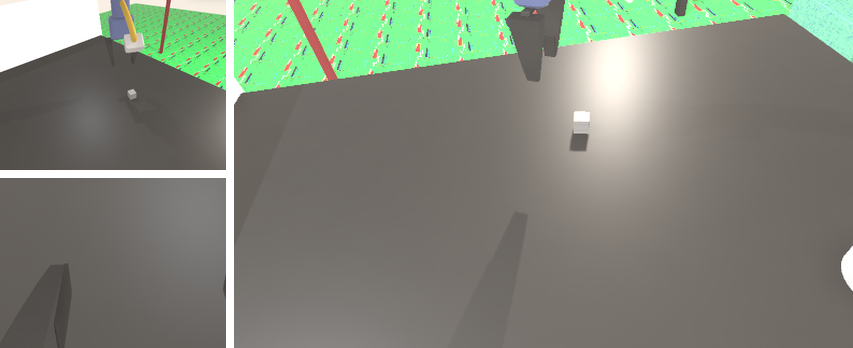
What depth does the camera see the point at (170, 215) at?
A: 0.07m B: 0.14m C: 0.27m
C
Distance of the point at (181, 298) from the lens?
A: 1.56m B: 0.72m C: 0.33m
C
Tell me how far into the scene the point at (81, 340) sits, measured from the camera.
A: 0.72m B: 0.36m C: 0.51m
B
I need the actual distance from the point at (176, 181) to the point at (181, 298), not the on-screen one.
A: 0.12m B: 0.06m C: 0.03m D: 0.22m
A
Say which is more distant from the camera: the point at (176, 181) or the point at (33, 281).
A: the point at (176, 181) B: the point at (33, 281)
B
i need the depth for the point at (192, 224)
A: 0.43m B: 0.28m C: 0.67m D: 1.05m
B
